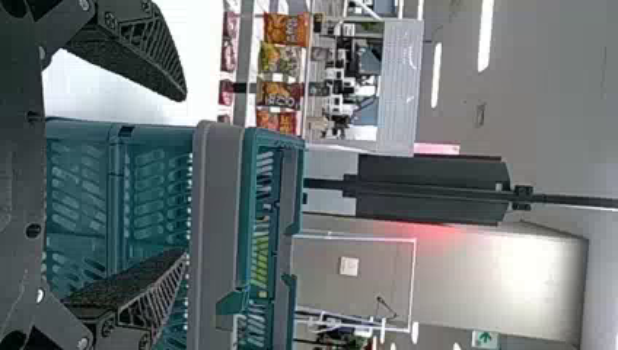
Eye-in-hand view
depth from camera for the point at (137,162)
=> I'd estimate 31.8 centimetres.
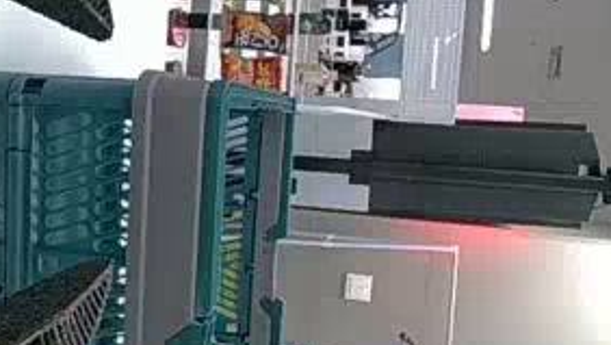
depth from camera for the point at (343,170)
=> I'd estimate 153.0 centimetres.
